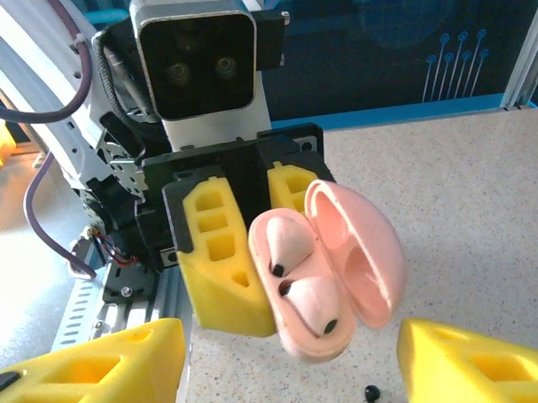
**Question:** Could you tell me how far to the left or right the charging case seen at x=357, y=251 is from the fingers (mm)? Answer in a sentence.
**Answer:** Centering the tool tip on the charging case seen at x=357, y=251 calls for a sideways translation of 19 millimeters to the right.

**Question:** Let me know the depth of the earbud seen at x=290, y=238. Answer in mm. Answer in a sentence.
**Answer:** From the lens, the earbud seen at x=290, y=238 is about 106 millimeters away.

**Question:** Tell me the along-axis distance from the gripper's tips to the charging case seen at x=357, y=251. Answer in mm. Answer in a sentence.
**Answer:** Measured along the approach axis, the fingertips are short of the charging case seen at x=357, y=251 by 16 millimeters.

